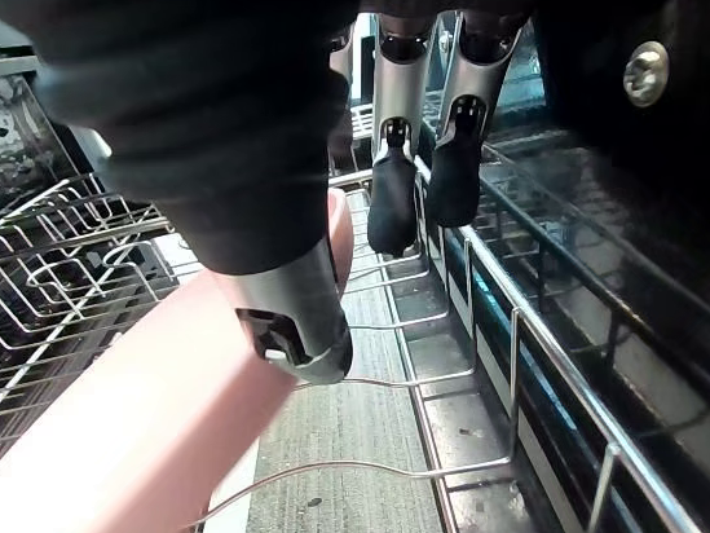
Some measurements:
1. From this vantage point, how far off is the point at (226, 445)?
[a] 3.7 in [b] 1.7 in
a
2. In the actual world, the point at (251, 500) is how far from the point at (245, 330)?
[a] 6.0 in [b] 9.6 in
a
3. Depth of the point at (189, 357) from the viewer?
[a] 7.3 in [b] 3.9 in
b
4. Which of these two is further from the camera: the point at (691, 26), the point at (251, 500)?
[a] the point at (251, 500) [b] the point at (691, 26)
a
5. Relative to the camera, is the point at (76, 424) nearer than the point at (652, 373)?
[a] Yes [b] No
a
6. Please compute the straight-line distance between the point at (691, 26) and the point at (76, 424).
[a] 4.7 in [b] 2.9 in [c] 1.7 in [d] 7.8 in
d
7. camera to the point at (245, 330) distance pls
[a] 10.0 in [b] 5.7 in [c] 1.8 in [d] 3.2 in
d
